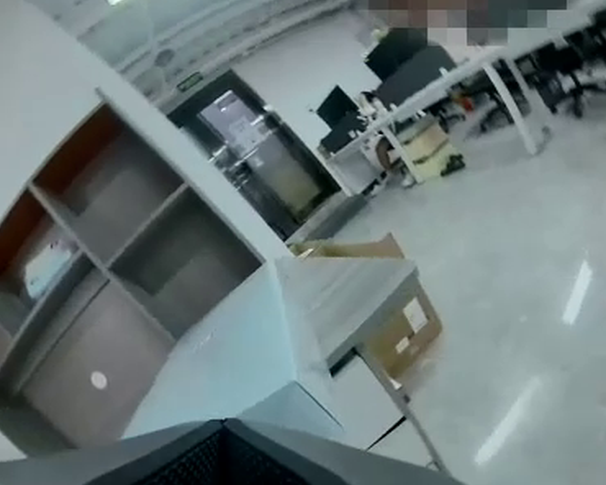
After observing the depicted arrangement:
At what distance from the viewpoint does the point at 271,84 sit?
3.362 m

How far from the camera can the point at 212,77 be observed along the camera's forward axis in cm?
314.1

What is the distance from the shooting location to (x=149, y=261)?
53.4 cm

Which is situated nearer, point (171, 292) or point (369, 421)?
point (369, 421)

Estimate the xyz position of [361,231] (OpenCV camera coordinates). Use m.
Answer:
(0.598, -0.116, 2.684)

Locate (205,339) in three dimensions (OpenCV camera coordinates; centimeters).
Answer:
(-12.7, 12.9, 29.6)

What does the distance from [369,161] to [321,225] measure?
48.22 inches

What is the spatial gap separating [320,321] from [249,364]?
121 millimetres

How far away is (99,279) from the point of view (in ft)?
1.555

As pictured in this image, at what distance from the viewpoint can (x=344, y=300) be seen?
0.275 m

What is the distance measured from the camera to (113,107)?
0.416 m

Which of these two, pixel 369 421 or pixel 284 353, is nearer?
pixel 284 353

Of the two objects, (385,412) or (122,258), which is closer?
(385,412)

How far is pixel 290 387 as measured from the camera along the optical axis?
117 mm

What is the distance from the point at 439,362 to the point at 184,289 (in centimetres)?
91.7

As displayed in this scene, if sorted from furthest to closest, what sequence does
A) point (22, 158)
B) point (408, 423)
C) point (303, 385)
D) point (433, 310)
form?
point (433, 310), point (22, 158), point (408, 423), point (303, 385)

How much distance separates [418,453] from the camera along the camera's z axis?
0.310m

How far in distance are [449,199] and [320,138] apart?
6.878 ft

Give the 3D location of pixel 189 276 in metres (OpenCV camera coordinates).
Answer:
(-0.279, 0.077, 0.568)

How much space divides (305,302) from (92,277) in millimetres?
531

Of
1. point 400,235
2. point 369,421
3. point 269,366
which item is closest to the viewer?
point 269,366

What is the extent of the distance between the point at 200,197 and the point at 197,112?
3.351 m

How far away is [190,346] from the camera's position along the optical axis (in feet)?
1.038
